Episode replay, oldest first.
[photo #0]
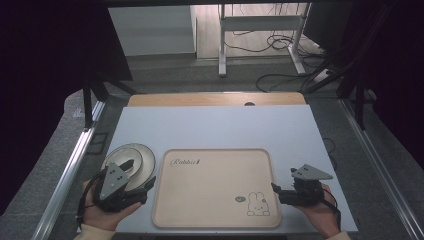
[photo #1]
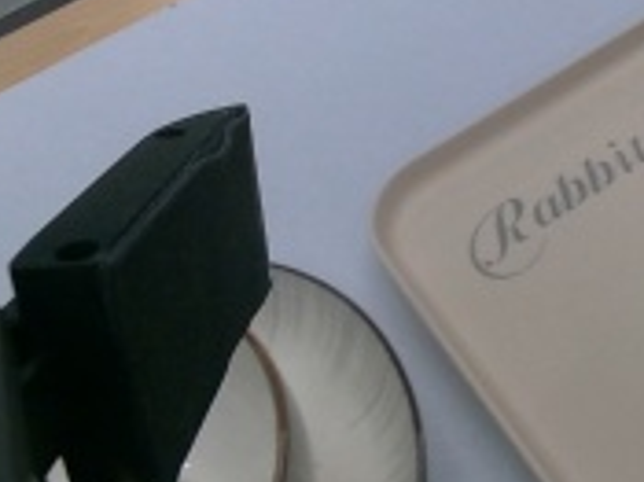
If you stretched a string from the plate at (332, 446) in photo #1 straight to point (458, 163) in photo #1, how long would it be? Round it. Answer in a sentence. The plate at (332, 446) in photo #1 and point (458, 163) in photo #1 are 0.13 metres apart.
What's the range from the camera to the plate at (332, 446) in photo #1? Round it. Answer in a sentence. The distance from the camera to the plate at (332, 446) in photo #1 is 0.27 metres.
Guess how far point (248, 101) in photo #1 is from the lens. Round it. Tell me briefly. Point (248, 101) in photo #1 sits 0.41 metres from the camera.
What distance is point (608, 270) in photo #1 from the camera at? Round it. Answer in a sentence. From the lens, point (608, 270) in photo #1 is about 0.28 metres away.
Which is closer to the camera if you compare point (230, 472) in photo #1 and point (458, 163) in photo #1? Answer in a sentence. Comparing point (230, 472) in photo #1 with point (458, 163) in photo #1, the nearer to the camera is point (230, 472) in photo #1.
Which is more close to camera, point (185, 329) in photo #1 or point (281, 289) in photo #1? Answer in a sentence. In the comparison between point (185, 329) in photo #1 and point (281, 289) in photo #1, the closer to the camera is point (185, 329) in photo #1.
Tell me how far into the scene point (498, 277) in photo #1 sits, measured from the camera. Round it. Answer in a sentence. The z-distance from the camera to point (498, 277) in photo #1 is 0.29 metres.
